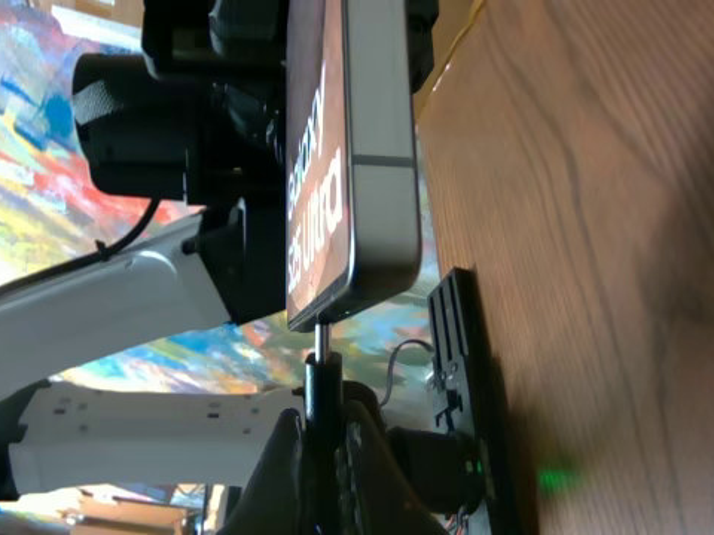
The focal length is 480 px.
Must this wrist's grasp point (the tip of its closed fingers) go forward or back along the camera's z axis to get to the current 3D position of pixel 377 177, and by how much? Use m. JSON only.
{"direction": "back", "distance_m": 0.037}

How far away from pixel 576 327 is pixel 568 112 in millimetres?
188

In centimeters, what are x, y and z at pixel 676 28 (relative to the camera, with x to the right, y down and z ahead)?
(21.2, -16.0, 34.2)

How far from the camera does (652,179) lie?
331 millimetres

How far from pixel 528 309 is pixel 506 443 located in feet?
0.361

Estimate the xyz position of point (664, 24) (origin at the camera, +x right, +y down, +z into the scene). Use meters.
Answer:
(0.210, -0.168, 0.352)

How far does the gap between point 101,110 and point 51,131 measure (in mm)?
746

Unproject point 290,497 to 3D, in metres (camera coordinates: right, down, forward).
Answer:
(-0.009, 0.031, 0.064)

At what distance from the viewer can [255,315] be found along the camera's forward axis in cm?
25.7

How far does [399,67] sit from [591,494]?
13.29 inches

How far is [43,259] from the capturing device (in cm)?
105.0

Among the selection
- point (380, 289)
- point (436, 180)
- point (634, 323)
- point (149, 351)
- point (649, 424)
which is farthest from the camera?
point (149, 351)

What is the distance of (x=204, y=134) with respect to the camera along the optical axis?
0.768ft

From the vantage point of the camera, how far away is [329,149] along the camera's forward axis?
7.0 cm

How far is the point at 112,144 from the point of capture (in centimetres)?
22.3

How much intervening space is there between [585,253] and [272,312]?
0.243 meters

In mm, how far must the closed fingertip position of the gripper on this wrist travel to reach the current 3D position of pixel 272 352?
1330

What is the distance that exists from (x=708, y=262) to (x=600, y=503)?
0.156m

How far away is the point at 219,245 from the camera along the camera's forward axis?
24.3 cm

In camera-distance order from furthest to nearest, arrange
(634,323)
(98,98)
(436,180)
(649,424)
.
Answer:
1. (436,180)
2. (634,323)
3. (649,424)
4. (98,98)

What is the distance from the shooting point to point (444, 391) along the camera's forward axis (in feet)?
1.461

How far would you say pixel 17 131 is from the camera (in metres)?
0.803

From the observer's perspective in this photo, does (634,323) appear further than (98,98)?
Yes

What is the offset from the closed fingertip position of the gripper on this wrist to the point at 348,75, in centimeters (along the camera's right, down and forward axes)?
(0.9, -5.8, -3.4)

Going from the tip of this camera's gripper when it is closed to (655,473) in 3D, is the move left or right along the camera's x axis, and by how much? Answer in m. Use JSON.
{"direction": "right", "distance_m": 0.173}

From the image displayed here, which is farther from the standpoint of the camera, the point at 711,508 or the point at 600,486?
the point at 600,486

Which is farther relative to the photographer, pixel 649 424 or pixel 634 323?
pixel 634 323
